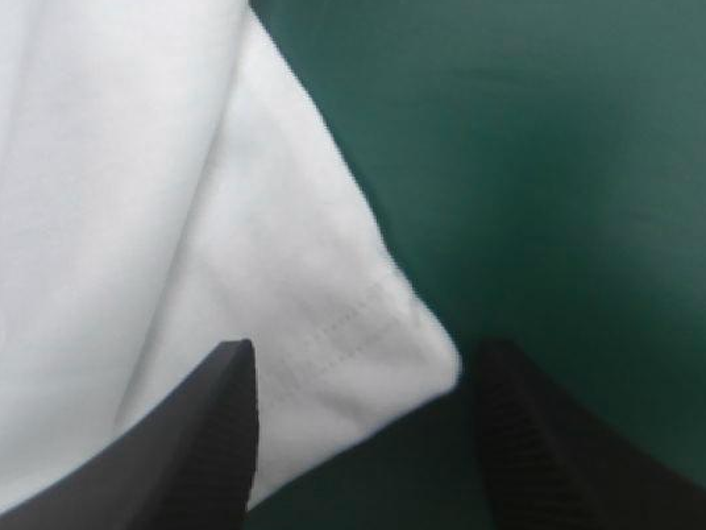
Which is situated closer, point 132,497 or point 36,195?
point 132,497

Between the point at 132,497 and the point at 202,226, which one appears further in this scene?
the point at 202,226

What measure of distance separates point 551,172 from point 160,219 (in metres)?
0.07

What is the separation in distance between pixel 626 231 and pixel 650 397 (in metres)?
0.03

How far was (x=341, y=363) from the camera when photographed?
0.13 meters

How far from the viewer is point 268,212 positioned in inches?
5.11

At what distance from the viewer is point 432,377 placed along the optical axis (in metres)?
0.12

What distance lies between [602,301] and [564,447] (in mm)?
43

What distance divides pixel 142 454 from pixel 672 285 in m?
0.09

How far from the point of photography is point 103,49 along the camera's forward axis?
125 mm

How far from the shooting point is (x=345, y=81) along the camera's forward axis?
0.12 meters

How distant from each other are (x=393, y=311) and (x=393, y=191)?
0.02m

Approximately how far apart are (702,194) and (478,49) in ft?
0.15

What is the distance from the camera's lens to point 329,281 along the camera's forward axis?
12.7cm

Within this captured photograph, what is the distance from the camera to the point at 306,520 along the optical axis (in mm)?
143

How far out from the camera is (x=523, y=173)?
0.385ft

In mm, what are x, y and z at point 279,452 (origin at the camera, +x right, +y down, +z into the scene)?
(-15, 38, 138)

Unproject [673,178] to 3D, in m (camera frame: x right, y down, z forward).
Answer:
(0.055, -0.015, 0.112)

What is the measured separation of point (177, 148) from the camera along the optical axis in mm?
125

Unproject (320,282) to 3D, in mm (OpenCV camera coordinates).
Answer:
(-6, 3, 128)

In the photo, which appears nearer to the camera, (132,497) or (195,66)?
(132,497)
